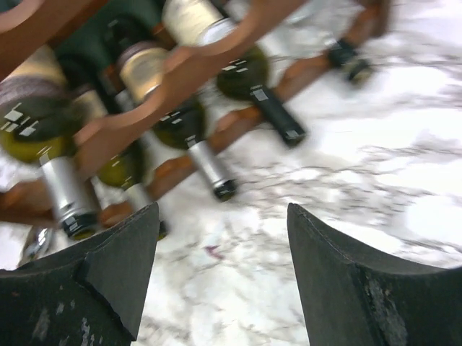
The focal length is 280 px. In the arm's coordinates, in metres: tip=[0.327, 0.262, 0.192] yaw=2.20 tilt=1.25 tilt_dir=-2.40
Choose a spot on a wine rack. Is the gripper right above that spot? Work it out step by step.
Wine rack: pixel (36, 23)
Where the gripper would land: (285, 247)
Gap right in the image: about -0.084 m
Gap up in the image: about 0.099 m
Image right, in the arm's axes = (cos(yaw), sin(yaw)) = (cos(2.20), sin(2.20)) = (-0.589, 0.808)
Image up, in the arm's axes = (-sin(yaw), cos(yaw)) = (-0.808, -0.589)
Move = gap right * image right + gap up * image up = -0.084 * (-0.589, 0.808) + 0.099 * (-0.808, -0.589) = (-0.031, -0.126) m
Goal = tip + move = (0.327, 0.262) + (-0.031, -0.126) = (0.296, 0.136) m
Distance to move = sqrt((-0.031)^2 + (-0.126)^2) = 0.130 m
Lined up (within 0.02 m)? 0.130 >= 0.02, so no
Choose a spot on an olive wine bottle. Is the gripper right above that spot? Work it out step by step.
Olive wine bottle: pixel (195, 21)
Where the gripper would land: (285, 247)
Gap right in the image: about -0.066 m
Gap up in the image: about 0.248 m
Image right, in the arm's axes = (cos(yaw), sin(yaw)) = (cos(2.20), sin(2.20)) = (-0.589, 0.808)
Image up, in the arm's axes = (-sin(yaw), cos(yaw)) = (-0.808, -0.589)
Move = gap right * image right + gap up * image up = -0.066 * (-0.589, 0.808) + 0.248 * (-0.808, -0.589) = (-0.162, -0.199) m
Goal = tip + move = (0.327, 0.262) + (-0.162, -0.199) = (0.165, 0.063) m
Distance to move = sqrt((-0.162)^2 + (-0.199)^2) = 0.257 m
Lined up (within 0.02 m)? 0.257 >= 0.02, so no
